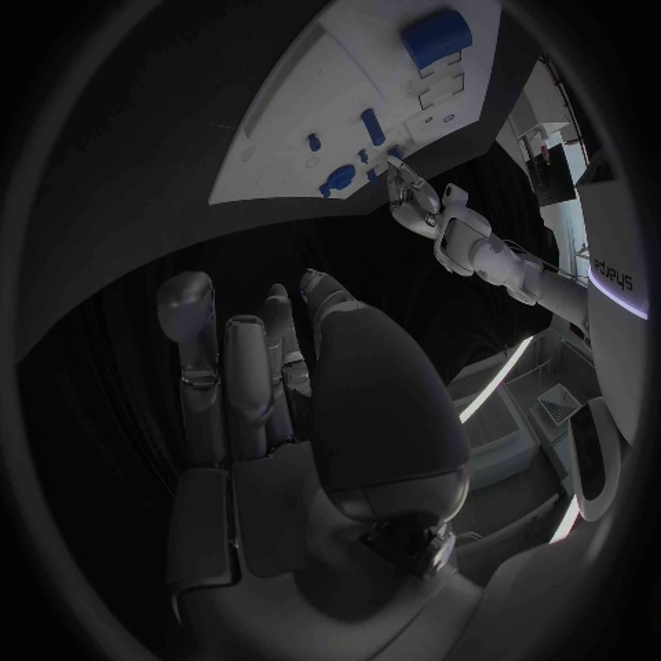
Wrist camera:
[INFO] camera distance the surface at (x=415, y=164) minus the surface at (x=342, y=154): 155 millimeters
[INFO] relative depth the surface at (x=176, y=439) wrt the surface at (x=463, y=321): -266 millimeters
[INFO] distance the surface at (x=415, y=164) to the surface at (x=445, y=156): 117 millimeters
